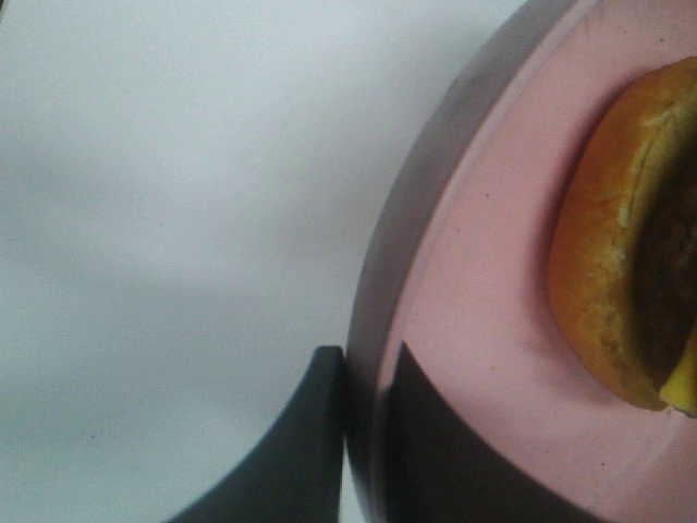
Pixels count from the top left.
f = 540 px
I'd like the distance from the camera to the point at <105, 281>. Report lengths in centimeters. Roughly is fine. ~20cm
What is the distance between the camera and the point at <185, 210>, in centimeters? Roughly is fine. ~20cm
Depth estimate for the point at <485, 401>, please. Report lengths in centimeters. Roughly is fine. ~14cm
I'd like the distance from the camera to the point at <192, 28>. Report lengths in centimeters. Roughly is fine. ~18cm
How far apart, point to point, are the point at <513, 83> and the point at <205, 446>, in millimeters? ~217mm
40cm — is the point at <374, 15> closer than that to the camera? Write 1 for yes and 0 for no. 1
